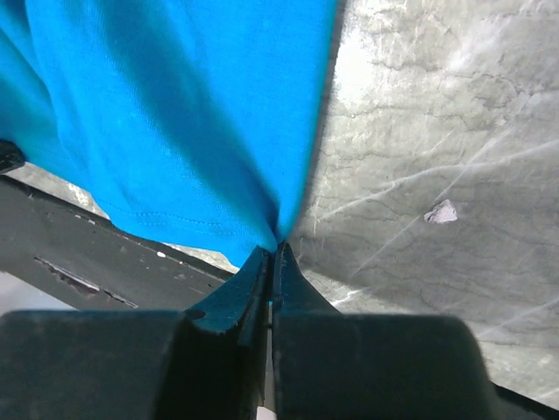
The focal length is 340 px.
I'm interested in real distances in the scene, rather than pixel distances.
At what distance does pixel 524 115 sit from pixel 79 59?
5.26 inches

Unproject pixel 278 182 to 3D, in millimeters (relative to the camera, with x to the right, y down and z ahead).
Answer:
(-3, -9, 127)

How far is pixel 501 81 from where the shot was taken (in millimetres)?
84

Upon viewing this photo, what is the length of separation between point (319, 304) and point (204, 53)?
0.08m

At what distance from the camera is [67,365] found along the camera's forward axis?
3.1 cm

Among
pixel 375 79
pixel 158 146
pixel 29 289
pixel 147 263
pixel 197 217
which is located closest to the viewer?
pixel 375 79

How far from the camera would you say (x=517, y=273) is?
0.11 meters

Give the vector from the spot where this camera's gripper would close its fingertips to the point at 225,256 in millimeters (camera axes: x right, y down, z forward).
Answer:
(-23, 4, 11)

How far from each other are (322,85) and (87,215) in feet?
0.56

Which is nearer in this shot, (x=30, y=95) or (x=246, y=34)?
(x=246, y=34)

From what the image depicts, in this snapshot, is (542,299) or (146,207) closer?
(542,299)

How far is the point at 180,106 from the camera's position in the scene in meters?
0.12

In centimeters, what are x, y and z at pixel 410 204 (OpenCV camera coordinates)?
(4.1, -0.1, 11.3)

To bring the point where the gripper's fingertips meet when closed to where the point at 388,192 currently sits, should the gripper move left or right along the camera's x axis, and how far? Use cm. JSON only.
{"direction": "right", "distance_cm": 3.9}

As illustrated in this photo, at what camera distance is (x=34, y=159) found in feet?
0.62

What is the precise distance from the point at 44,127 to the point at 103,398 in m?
0.17

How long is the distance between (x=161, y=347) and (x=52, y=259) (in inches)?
10.83

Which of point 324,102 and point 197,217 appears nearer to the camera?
point 324,102

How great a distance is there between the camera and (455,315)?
13.3 cm

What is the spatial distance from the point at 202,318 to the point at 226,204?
0.07 m

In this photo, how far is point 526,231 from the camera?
0.334 feet

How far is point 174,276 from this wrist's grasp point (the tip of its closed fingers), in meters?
0.08

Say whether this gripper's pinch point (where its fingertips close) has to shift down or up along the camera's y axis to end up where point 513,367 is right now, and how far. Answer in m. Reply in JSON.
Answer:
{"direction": "down", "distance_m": 0.044}

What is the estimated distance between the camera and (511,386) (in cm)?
13.9

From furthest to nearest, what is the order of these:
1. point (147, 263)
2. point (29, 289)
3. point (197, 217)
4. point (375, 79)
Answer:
point (29, 289) > point (147, 263) > point (197, 217) > point (375, 79)

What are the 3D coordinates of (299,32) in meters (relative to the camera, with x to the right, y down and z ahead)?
(0.004, -0.048, 0.094)

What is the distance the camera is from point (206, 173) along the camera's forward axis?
128 mm
